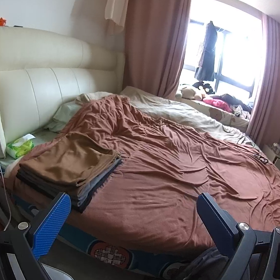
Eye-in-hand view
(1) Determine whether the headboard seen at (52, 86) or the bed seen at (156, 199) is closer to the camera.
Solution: bed
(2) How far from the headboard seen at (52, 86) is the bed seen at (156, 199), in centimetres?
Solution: 82.9
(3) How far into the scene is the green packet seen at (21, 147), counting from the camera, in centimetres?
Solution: 53.4
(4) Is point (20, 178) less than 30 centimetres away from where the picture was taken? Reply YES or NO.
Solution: NO
